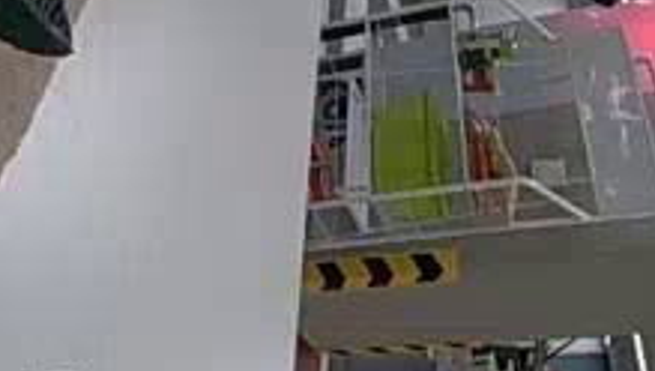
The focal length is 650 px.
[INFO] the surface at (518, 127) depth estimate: 2.63 m
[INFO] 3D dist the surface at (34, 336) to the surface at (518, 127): 2.49 m
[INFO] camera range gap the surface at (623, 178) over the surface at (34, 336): 1.55 m
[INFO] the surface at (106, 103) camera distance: 0.43 m
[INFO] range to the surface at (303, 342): 3.09 m
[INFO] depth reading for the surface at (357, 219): 2.40 m
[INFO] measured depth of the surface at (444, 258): 2.41 m
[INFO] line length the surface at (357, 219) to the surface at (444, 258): 0.36 m
